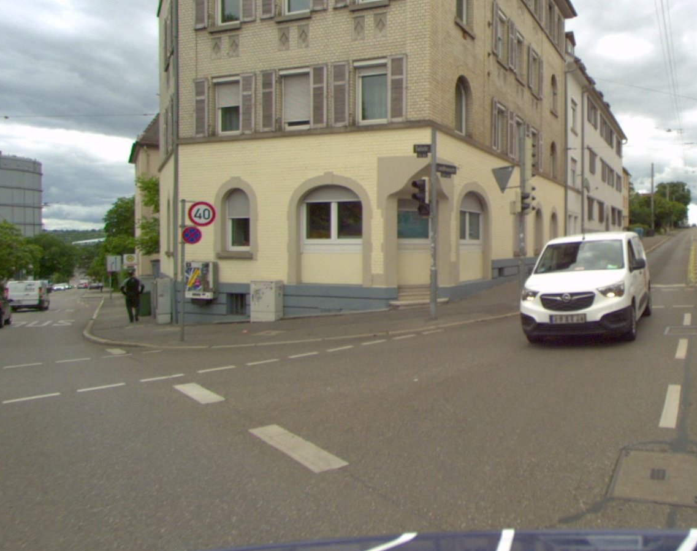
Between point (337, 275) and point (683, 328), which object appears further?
point (337, 275)

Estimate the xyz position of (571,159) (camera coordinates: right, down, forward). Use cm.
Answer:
(1120, -585, 2619)

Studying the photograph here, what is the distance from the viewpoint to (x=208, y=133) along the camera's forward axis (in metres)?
17.2

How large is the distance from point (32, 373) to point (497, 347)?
834cm

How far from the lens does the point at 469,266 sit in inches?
633

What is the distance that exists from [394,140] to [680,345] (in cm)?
839

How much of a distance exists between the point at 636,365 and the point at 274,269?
10.8 m

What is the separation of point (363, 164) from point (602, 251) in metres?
6.80

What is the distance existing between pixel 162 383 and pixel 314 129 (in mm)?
8002

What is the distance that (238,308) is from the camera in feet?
57.1

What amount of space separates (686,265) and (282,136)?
20.8m

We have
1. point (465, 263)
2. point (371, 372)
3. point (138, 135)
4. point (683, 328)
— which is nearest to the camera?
point (371, 372)

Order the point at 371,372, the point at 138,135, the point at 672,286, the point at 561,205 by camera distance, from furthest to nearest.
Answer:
the point at 138,135, the point at 561,205, the point at 672,286, the point at 371,372

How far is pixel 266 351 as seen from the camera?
12.2 m

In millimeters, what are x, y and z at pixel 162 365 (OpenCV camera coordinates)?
(-3127, 1617, 11670)

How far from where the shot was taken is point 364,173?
1442 cm

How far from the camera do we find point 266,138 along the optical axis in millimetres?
15992

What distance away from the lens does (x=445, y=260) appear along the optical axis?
14.5m

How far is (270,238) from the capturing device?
1621cm

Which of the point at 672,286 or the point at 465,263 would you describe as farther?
the point at 672,286

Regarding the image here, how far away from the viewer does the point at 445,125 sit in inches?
547

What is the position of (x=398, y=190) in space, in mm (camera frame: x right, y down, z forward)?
(1309, -2104, 13882)

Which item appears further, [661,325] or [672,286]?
[672,286]
